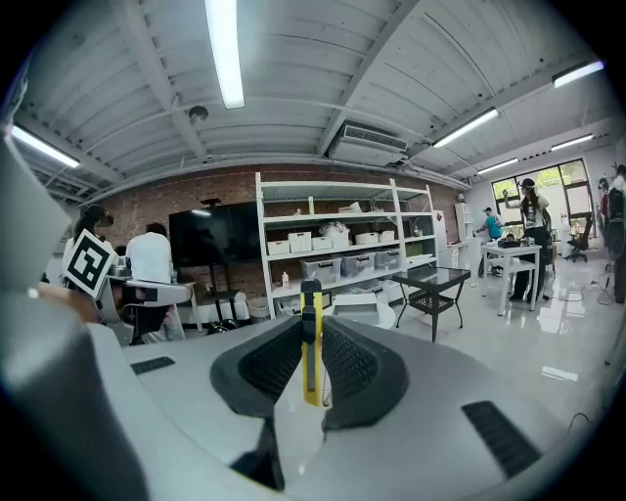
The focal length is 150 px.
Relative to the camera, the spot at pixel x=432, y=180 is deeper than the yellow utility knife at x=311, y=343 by 2.98 meters.
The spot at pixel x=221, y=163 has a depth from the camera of 1.93 meters.
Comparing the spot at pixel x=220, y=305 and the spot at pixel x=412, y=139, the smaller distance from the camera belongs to the spot at pixel x=220, y=305.
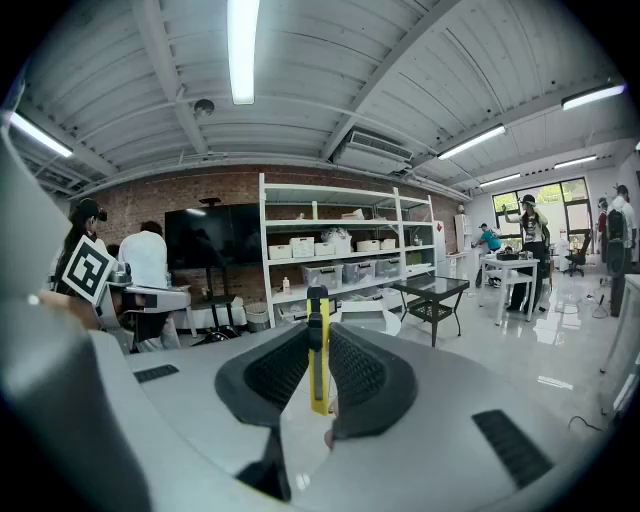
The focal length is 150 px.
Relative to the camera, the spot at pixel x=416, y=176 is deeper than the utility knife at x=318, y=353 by 2.62 meters.
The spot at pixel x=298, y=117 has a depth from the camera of 1.67 meters.
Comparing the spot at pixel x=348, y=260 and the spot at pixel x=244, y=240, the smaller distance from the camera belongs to the spot at pixel x=244, y=240.
